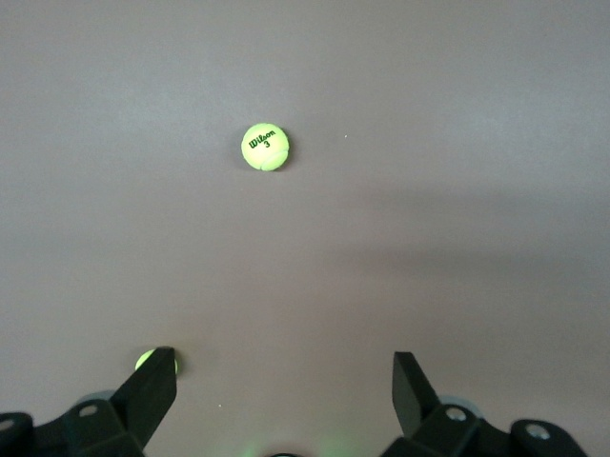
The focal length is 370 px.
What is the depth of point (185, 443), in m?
0.697
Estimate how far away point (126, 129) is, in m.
0.576
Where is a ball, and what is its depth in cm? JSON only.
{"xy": [265, 147], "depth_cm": 52.2}
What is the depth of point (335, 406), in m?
0.675
